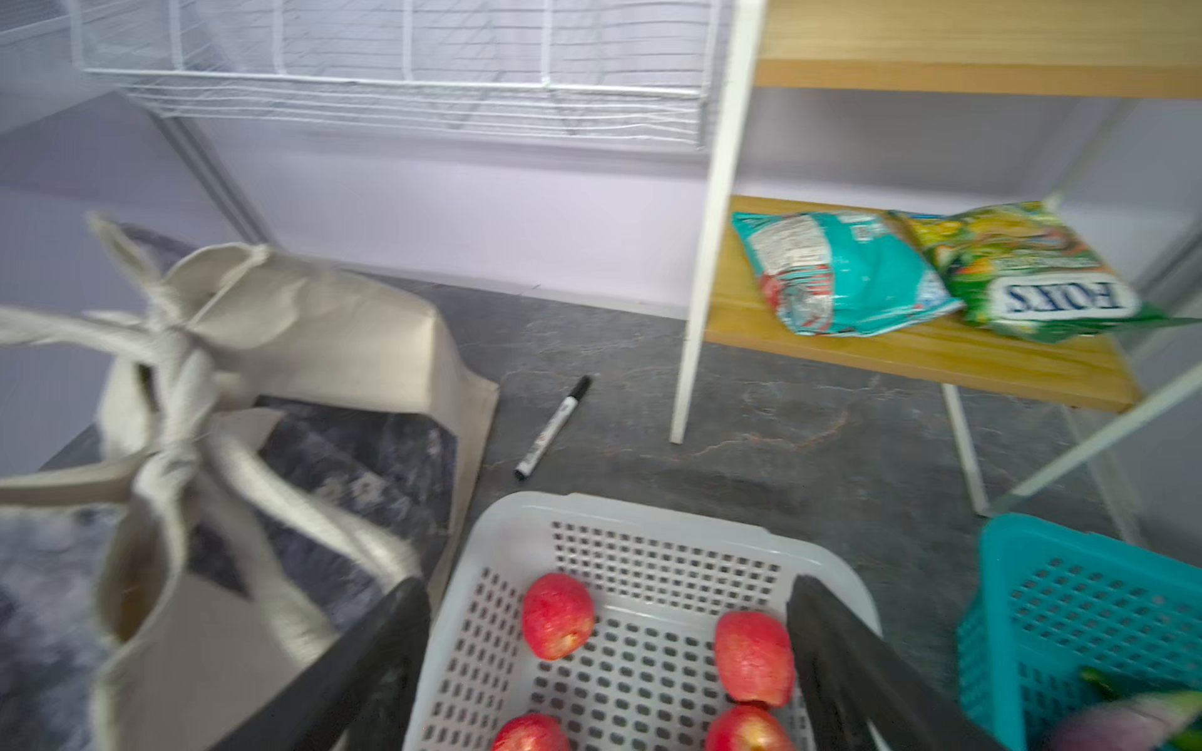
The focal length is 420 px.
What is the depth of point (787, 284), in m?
0.315
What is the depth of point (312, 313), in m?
0.280
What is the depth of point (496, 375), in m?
0.529
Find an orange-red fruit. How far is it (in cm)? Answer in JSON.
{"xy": [753, 653], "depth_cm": 27.9}
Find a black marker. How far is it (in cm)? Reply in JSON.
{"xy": [573, 397], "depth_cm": 48.8}
